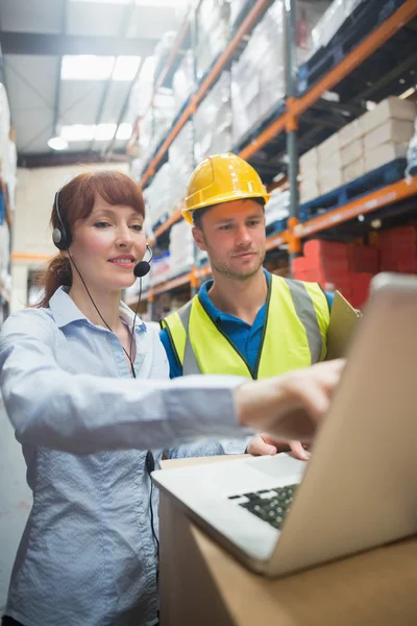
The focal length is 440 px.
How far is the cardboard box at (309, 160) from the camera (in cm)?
312.7
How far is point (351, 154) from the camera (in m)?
2.746
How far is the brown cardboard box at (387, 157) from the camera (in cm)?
248.2
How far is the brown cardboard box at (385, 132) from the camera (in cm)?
248.4
